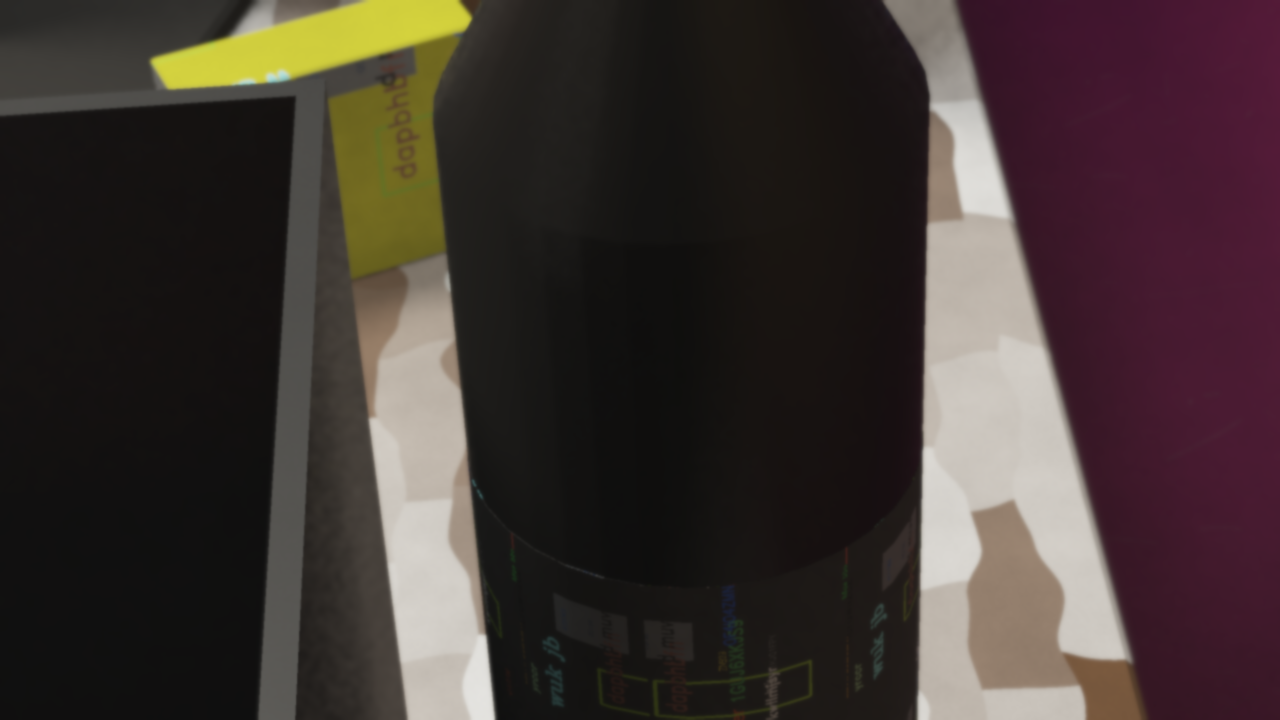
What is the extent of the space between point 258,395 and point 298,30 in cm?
27.0

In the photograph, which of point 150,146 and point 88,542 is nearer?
point 150,146

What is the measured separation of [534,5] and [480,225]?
40 millimetres

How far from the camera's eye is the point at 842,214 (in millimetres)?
502

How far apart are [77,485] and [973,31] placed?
1.63 meters

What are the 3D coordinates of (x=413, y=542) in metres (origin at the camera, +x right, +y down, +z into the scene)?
(-0.060, 0.048, 0.789)

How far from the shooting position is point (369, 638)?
0.57 m

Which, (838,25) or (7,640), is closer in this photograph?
(838,25)

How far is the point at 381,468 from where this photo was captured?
81.3 cm

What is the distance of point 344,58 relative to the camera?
32.92 inches

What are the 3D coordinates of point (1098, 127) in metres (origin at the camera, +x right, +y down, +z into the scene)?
(0.318, -0.161, 2.073)

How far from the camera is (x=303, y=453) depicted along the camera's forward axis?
0.47 metres

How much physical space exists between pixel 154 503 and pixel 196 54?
25.5cm

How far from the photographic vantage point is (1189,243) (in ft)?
6.44

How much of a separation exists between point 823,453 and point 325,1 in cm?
51.0

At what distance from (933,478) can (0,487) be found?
28.2cm

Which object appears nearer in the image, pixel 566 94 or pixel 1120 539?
pixel 566 94

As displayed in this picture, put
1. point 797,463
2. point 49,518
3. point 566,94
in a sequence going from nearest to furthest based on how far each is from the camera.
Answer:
point 566,94, point 797,463, point 49,518

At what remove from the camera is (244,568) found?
24.69 inches

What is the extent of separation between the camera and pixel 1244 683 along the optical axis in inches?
64.78

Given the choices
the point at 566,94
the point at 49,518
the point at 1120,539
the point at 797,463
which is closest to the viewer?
the point at 566,94

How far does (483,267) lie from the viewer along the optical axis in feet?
1.70

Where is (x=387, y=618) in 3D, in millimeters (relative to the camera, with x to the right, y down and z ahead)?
(-53, 54, 623)
